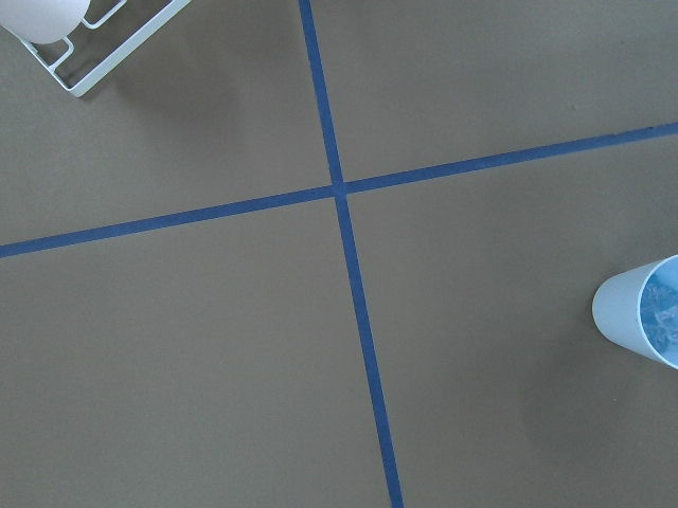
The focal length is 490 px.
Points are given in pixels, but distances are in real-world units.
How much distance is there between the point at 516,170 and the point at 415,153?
8.4cm

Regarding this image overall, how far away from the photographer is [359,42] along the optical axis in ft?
1.363

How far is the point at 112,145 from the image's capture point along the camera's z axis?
41.3 centimetres

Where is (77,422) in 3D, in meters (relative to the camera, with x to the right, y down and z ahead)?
(-0.211, 0.134, 0.397)

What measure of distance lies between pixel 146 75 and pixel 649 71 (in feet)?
1.387

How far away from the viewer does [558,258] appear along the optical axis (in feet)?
1.312

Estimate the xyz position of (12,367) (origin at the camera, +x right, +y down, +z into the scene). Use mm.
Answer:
(-267, 91, 401)

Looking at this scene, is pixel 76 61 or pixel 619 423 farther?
pixel 76 61

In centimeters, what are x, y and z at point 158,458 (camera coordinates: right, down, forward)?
(-14.5, 16.2, 39.4)

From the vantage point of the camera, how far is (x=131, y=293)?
40.3 cm

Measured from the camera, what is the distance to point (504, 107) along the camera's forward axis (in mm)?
409

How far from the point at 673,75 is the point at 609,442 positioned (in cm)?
30.7

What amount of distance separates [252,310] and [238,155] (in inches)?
5.10

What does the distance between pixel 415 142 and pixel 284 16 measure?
15.5 centimetres

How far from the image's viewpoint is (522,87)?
41.0 centimetres

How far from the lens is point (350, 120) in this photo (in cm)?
41.1

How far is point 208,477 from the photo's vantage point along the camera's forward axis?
1.285 ft

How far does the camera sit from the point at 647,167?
40.4 cm

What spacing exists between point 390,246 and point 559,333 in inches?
6.02
